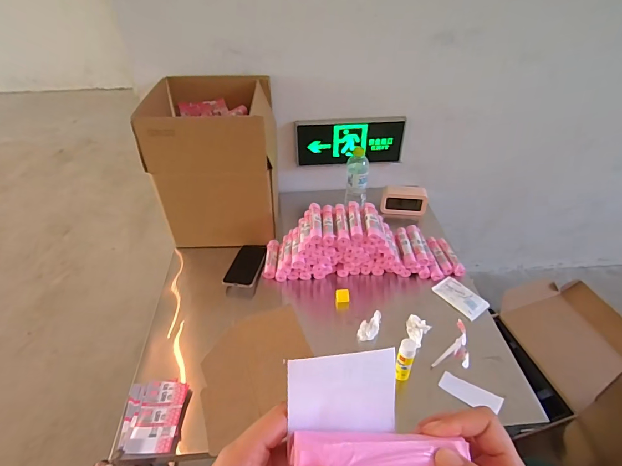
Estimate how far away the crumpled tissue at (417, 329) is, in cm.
79.6
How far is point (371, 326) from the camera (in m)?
0.793
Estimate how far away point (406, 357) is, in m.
0.677
